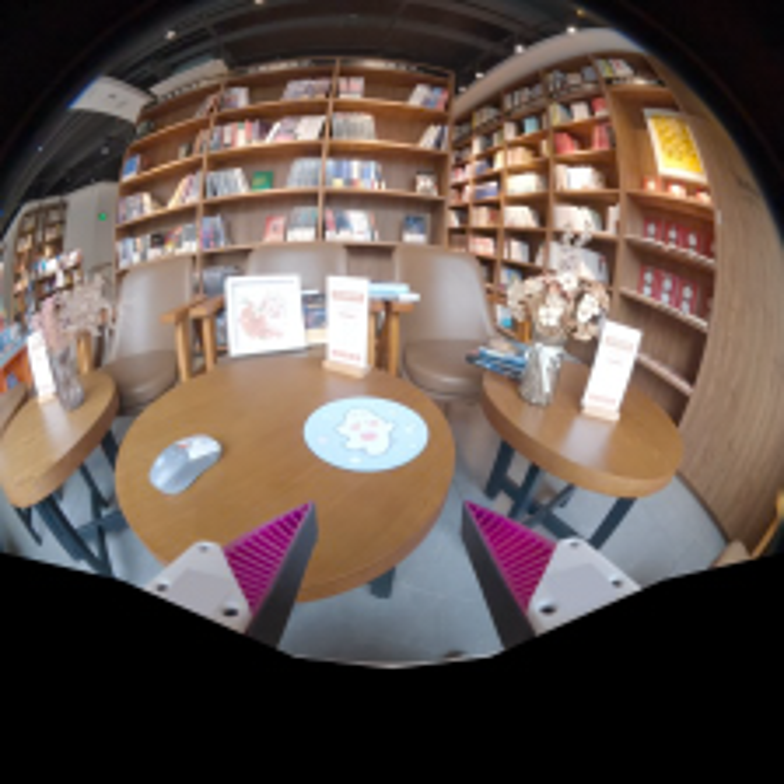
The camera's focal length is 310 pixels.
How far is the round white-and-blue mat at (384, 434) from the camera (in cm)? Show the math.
True span ≈ 19.6 cm
Edges: (306, 434), (428, 434)
Span in pixels = 428 - 306 = 122 px
Distance = focal length · true span / span in pixels = 310 · 19.6 / 122 = 49.8 cm
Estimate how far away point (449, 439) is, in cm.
49.1
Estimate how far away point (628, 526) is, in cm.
85.0
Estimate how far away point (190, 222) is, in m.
1.655
